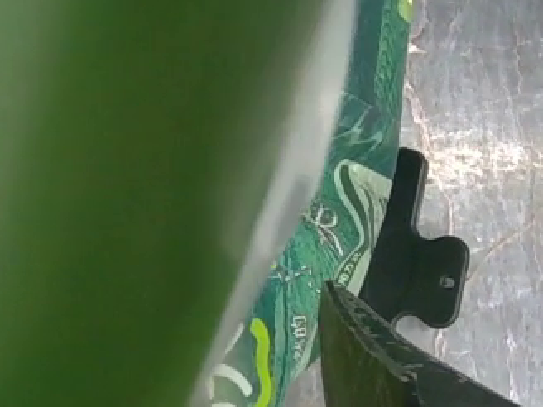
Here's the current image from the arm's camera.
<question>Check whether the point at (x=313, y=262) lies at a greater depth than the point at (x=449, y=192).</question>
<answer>No</answer>
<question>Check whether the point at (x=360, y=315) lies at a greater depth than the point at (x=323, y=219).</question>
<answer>No</answer>
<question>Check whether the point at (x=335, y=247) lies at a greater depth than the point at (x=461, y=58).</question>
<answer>No</answer>
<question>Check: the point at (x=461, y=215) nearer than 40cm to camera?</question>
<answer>Yes</answer>
